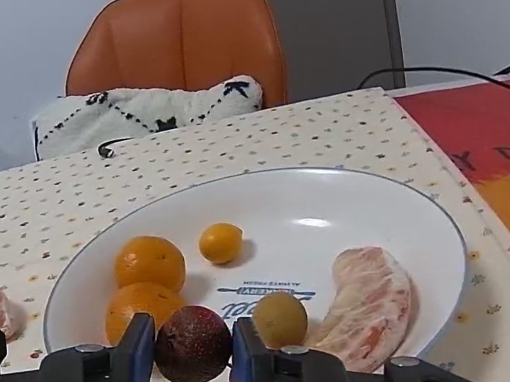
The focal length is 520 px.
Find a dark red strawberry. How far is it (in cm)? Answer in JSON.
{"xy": [193, 345], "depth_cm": 12.5}
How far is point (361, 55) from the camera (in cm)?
173.0
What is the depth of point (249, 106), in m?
0.86
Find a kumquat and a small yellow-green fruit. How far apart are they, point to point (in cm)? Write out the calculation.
Kumquat: at (220, 243), depth ≈ 30.1 cm
Small yellow-green fruit: at (280, 319), depth ≈ 22.3 cm
Offset in the image plane ≈ 3.6 cm
Depth offset = 30.1 - 22.3 = 7.8 cm
Distance = sqrt(offset in the image plane^2 + depth offset^2) = sqrt(3.6^2 + 7.8^2) = 8.6 cm
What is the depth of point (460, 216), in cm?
29.0
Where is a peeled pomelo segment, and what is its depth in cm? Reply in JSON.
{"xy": [372, 304], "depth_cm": 21.2}
